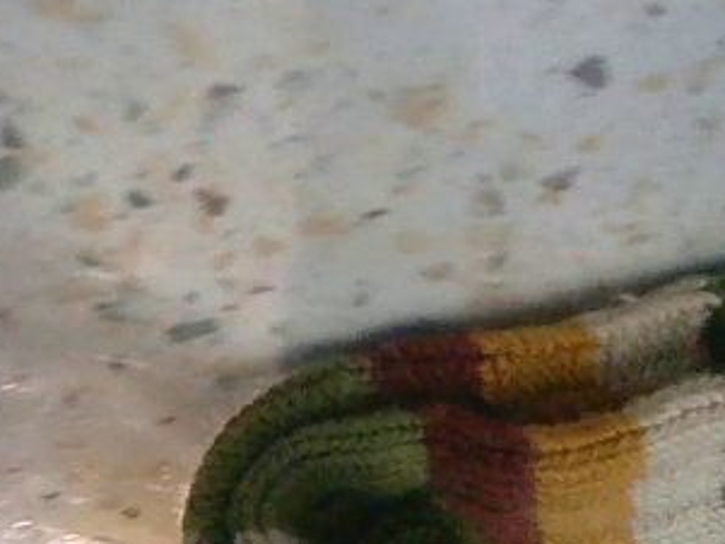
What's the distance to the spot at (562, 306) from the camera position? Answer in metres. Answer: 0.080 m
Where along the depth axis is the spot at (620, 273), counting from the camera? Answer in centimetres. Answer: 7.8 cm
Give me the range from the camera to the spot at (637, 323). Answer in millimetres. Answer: 80 mm
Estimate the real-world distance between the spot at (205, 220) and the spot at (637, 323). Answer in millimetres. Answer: 38 mm
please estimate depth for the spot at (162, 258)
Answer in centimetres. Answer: 6.7 cm
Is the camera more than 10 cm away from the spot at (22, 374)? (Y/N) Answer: N
